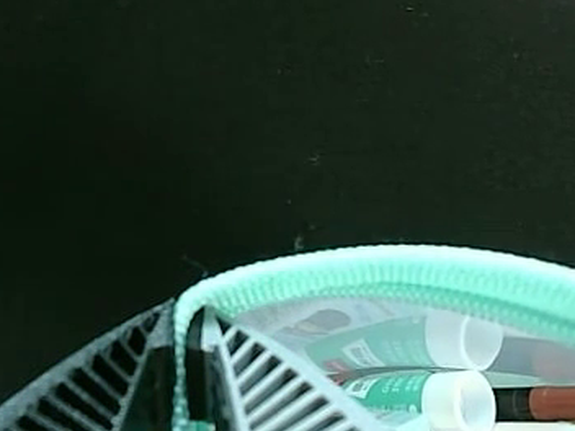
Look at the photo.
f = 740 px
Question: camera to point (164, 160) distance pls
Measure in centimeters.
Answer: 25.9cm

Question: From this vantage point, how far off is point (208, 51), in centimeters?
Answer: 26.6cm

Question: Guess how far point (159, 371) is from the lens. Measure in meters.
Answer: 0.131m

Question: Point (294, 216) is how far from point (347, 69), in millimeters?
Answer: 58mm

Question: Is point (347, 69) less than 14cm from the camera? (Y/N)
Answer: N

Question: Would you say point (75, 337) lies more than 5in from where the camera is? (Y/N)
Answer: Y

